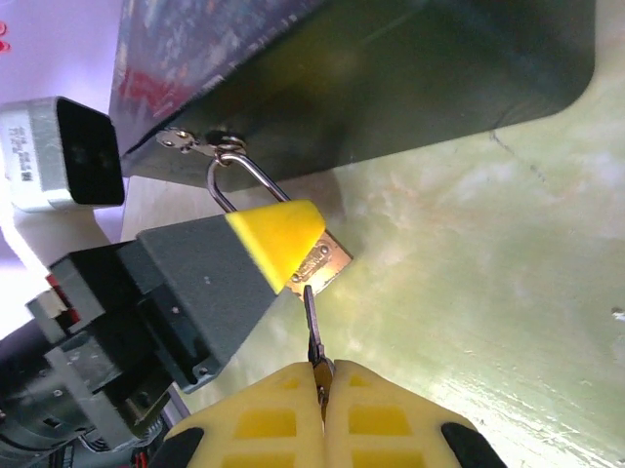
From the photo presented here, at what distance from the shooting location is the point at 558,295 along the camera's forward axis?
0.109 m

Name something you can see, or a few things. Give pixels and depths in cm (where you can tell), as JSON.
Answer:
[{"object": "thin dark key", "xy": [312, 327]}, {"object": "brass padlock", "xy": [328, 263], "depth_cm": 16.4}]

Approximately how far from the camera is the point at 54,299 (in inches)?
4.94

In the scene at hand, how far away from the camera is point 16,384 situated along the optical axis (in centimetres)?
14.6

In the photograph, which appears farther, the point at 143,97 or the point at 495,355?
the point at 143,97

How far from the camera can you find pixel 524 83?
3.91 inches

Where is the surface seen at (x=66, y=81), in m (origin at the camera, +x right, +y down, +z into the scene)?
(-0.369, -0.228, 0.559)

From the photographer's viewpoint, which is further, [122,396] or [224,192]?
[224,192]

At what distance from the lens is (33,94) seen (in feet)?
1.768

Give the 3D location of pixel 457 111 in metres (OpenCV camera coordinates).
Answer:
(0.045, -0.039, 0.119)

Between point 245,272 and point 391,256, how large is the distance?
0.061m

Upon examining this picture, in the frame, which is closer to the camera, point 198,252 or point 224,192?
point 198,252

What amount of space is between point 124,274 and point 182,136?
0.195ft

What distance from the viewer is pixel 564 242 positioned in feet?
0.359

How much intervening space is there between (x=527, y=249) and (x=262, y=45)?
0.318 feet

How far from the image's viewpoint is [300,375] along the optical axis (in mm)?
83

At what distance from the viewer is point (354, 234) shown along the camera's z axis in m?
0.178

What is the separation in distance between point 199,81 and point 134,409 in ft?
0.366
